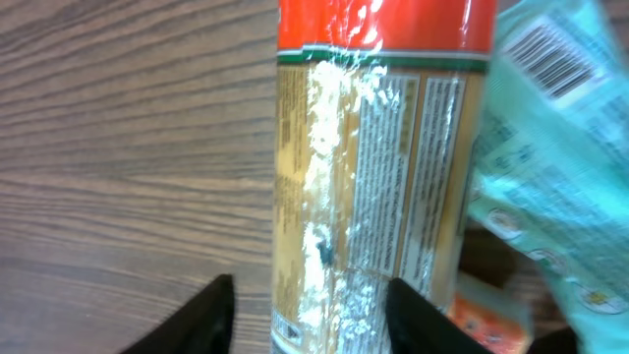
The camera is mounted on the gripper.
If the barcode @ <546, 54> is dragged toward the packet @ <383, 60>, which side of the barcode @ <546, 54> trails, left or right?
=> right
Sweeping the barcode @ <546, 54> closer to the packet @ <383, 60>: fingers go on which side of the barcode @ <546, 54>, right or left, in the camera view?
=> right
